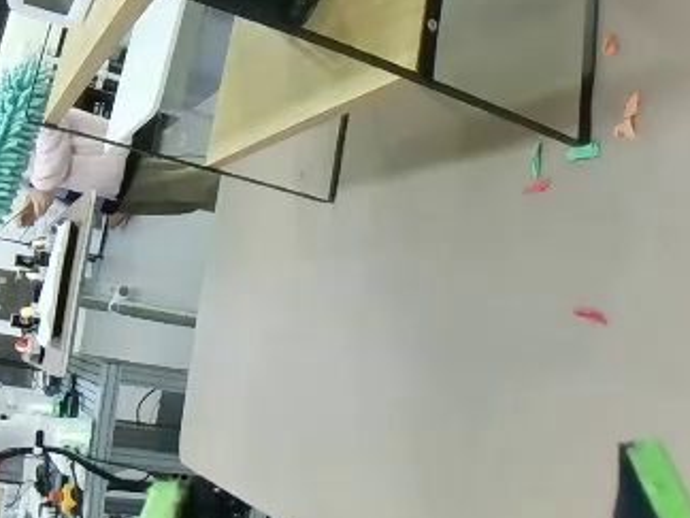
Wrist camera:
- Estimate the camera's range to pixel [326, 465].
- 79 cm.
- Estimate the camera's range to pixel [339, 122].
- 92 cm.
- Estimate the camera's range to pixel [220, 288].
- 116 cm.
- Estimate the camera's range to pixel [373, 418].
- 73 cm.
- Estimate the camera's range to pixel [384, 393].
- 73 cm.
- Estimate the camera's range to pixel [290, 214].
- 99 cm.
